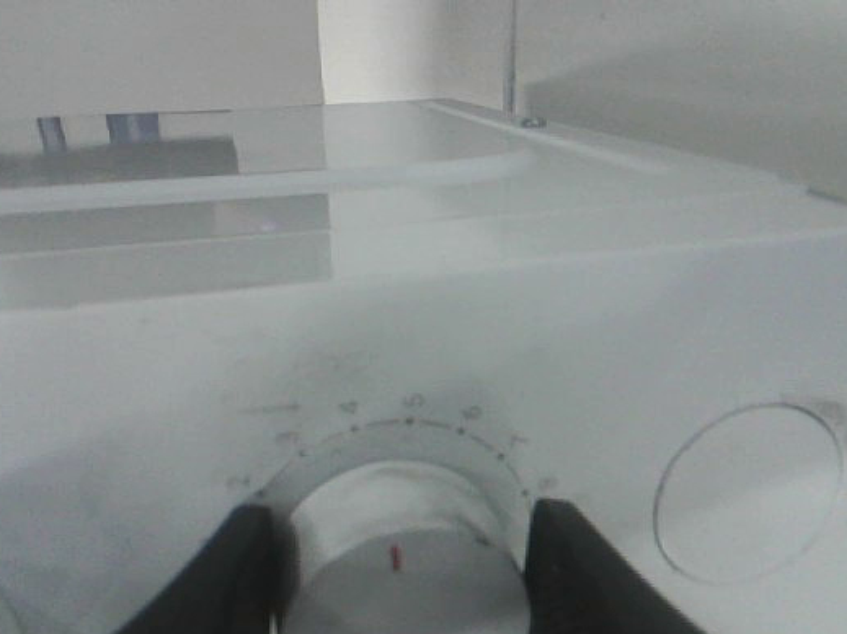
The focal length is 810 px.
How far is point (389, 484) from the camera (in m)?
0.112
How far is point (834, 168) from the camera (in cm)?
18.4
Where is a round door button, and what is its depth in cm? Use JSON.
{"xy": [743, 494], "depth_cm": 14.0}
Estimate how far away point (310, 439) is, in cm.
11.8
